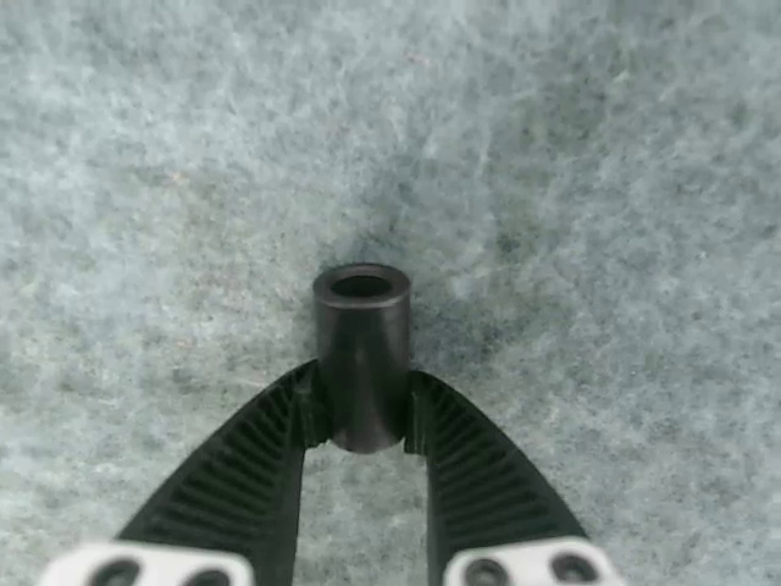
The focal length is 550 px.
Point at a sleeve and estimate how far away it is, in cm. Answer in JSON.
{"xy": [361, 342], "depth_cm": 10.3}
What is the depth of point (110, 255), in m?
0.12
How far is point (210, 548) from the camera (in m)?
0.08
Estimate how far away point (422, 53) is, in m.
0.11
